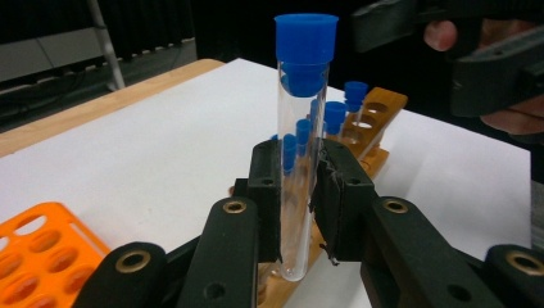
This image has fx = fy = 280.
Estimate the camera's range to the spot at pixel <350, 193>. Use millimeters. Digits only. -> 74
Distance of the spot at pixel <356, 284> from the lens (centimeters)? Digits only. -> 21.8
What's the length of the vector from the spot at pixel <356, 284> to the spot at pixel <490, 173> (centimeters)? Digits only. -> 23.7
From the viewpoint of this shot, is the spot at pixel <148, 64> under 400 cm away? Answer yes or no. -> Yes
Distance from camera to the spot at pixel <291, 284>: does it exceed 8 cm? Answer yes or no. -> Yes
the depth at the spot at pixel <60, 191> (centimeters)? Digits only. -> 28.0
